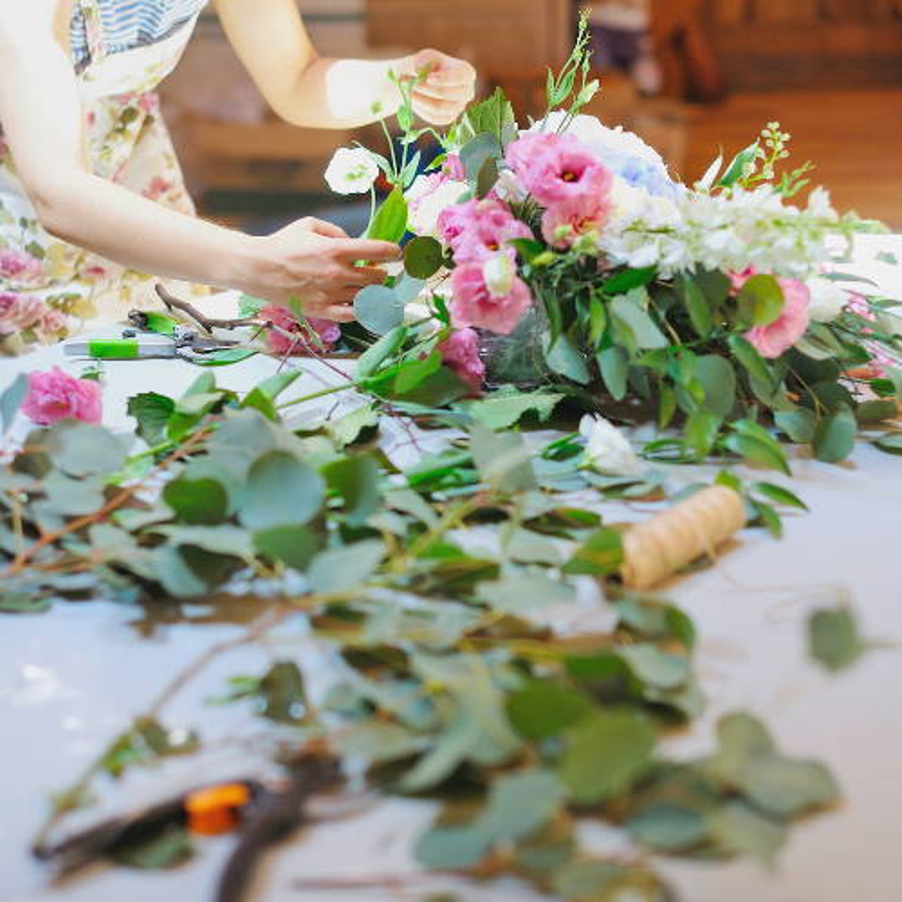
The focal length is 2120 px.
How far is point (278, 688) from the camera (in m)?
1.287
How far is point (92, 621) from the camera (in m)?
1.415
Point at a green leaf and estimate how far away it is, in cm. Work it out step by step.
Pixel: (511, 408)
Edge pixels: (468, 414), (563, 397)
Apparent size = sqrt((563 - 468)^2 + (414 - 397)^2) = 97 px
Physical size: about 8.0 cm
Depth = focal length * physical size / apparent size = 2120 * 8.0 / 97 = 174.8 cm
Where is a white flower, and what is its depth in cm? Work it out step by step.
Pixel: (608, 448)
Edge pixels: (583, 417), (634, 475)
Apparent size = sqrt((634 - 583)^2 + (475 - 417)^2) = 77 px
Physical size: about 5.9 cm
Depth = focal length * physical size / apparent size = 2120 * 5.9 / 77 = 162.4 cm
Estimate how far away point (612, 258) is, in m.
1.725
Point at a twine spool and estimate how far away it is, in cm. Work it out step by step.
Pixel: (681, 536)
Edge pixels: (621, 574), (740, 498)
Apparent size = sqrt((740 - 621)^2 + (574 - 498)^2) = 141 px
Physical size: about 9.8 cm
Depth = focal length * physical size / apparent size = 2120 * 9.8 / 141 = 147.3 cm
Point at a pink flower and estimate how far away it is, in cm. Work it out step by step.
Pixel: (560, 170)
Edge pixels: (507, 148), (610, 192)
Apparent size = sqrt((610 - 507)^2 + (192 - 148)^2) = 112 px
Physical size: about 9.1 cm
Depth = focal length * physical size / apparent size = 2120 * 9.1 / 112 = 172.2 cm
